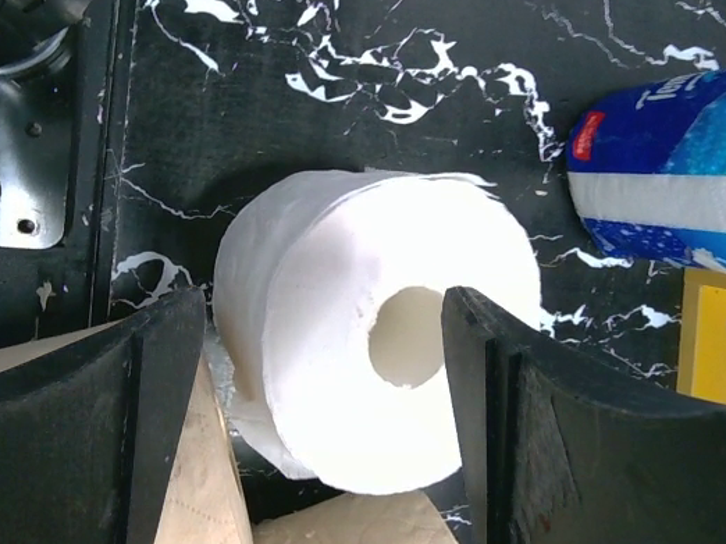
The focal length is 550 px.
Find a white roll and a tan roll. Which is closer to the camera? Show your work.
White roll: at (338, 265), depth ~ 17.4 cm
Tan roll: at (349, 529), depth ~ 24.1 cm
Comparison: 17.4 < 24.1
Answer: white roll
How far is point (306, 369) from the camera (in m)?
0.173
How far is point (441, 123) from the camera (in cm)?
29.8
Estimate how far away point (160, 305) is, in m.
0.126
